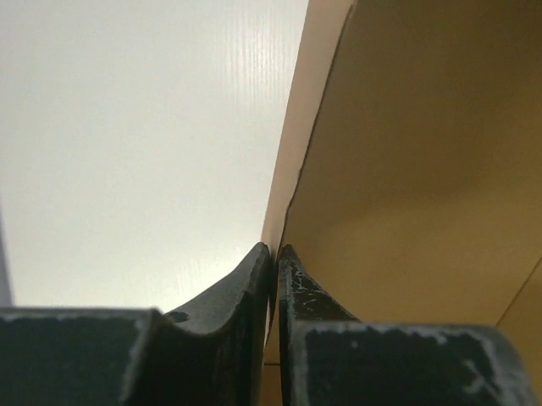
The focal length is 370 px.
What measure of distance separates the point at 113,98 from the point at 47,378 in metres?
0.338

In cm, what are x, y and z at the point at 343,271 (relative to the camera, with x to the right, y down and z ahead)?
(3.7, 3.5, 18.6)

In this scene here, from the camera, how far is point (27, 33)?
1.140 ft

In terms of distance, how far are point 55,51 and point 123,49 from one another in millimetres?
74

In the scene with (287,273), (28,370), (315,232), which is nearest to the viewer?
(28,370)

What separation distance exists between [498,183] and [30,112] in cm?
40.1

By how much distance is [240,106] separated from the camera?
11.48 inches

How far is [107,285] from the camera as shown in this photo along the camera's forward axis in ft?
1.218

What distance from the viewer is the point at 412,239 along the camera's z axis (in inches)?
7.34

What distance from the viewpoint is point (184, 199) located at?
324 mm

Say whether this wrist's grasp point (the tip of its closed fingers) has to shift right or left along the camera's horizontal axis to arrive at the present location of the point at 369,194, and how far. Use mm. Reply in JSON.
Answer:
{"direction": "right", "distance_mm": 45}

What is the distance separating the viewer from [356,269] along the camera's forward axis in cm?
18.7

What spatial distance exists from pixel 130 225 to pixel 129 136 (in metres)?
0.082

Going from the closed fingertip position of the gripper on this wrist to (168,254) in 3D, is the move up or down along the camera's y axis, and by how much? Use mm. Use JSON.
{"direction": "down", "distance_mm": 29}

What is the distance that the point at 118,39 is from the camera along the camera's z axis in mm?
317

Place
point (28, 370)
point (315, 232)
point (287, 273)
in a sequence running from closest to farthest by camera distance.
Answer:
point (28, 370)
point (287, 273)
point (315, 232)

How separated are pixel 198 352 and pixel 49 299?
43.2 cm

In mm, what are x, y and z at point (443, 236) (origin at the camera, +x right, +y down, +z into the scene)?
(92, 18, 189)

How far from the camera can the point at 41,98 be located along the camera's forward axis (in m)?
0.356

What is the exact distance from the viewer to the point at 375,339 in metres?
0.033

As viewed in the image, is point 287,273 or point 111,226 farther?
point 111,226

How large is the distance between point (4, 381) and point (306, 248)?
0.149 m

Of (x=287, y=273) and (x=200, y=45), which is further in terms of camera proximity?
(x=200, y=45)

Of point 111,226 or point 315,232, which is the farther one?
point 111,226

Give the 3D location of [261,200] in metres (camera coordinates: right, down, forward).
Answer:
(-0.007, -0.002, 0.301)

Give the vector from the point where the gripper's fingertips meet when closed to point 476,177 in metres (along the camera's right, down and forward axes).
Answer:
(0.100, -0.031, 0.026)

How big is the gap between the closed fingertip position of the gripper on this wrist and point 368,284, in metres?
0.071
